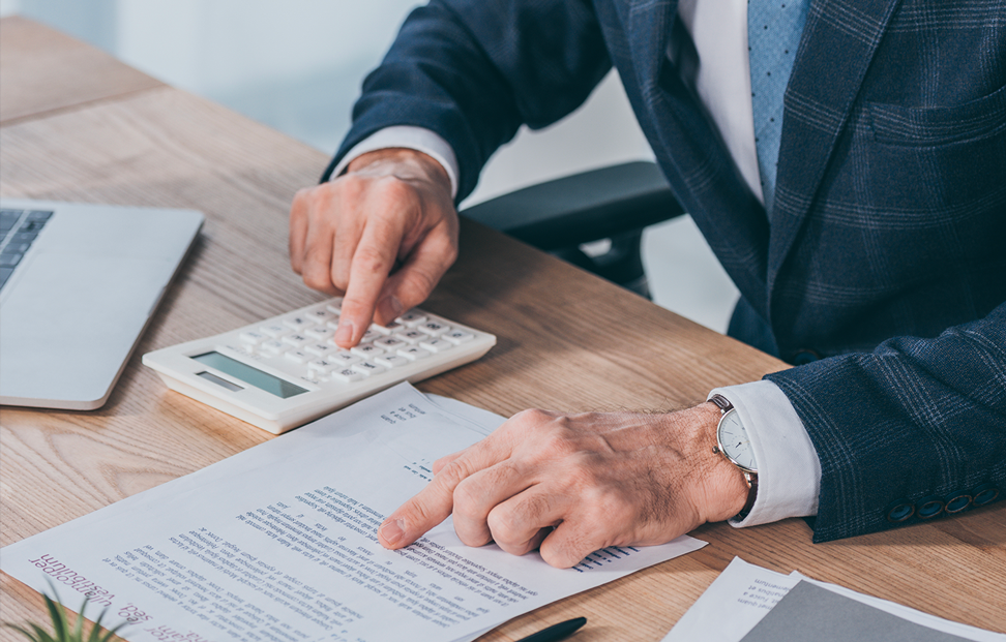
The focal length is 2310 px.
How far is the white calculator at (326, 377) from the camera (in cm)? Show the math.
Endpoints: (143, 362), (494, 335)
Physical size ~ 23.6 cm
Apparent size = sqrt((494 - 143)**2 + (362 - 335)**2) = 352 px
Distance from the camera = focal length * physical size / apparent size = 2310 * 23.6 / 352 = 154.9 cm
